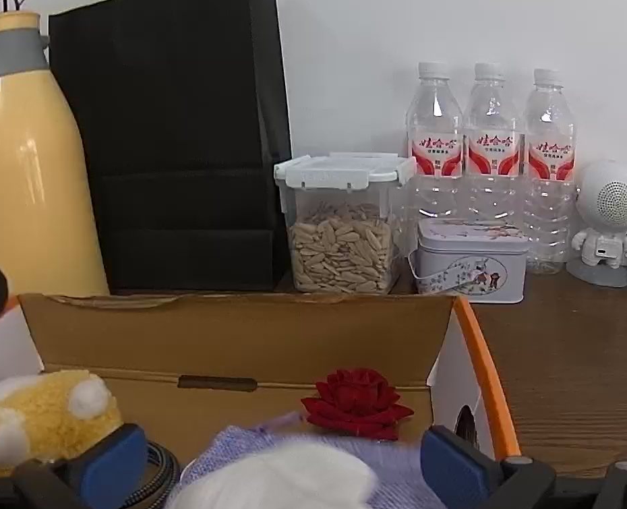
Going straight from the seed container at pixel <342, 232> to the black paper bag at pixel <170, 131> covers 20 cm.
From the viewpoint of this photo, the yellow thermos jug at pixel <22, 164> is 38 cm away.
Of the black paper bag at pixel <170, 131> and the point at <63, 222>, nearest the camera position is the point at <63, 222>.
Looking at the yellow plush toy at pixel <36, 421> and the tin at pixel <474, 259>, the one further back is the tin.
The open cardboard box at pixel <245, 340> lies at roughly 33 cm from the camera.
